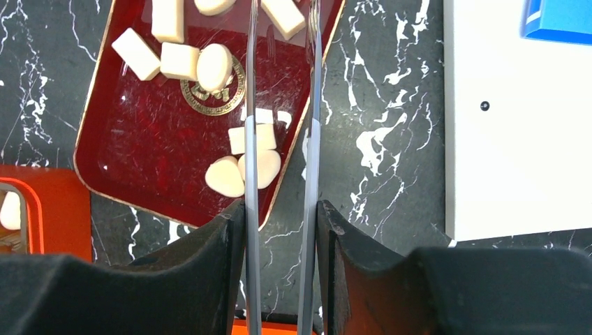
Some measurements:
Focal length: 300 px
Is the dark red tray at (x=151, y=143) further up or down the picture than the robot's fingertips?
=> up
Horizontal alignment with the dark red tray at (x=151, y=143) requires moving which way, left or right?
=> left
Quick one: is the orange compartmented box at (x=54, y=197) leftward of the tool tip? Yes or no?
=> yes
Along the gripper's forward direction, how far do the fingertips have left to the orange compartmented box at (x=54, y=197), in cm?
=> 5.3 centimeters
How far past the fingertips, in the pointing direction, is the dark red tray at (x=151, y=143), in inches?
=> 4.1 inches
